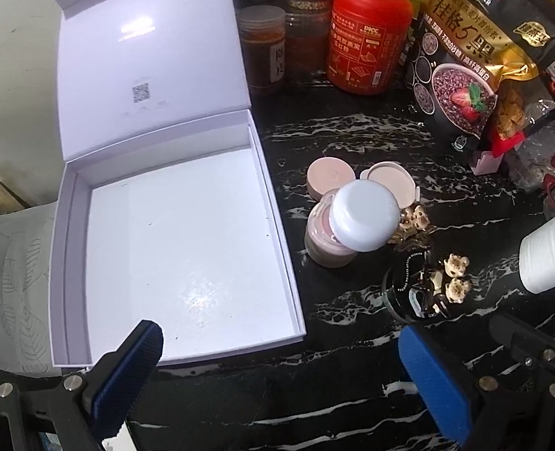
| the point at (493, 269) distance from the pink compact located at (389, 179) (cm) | 16.8 |
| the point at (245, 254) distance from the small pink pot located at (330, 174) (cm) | 11.7 |
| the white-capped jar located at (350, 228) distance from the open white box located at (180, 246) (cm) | 17.2 |
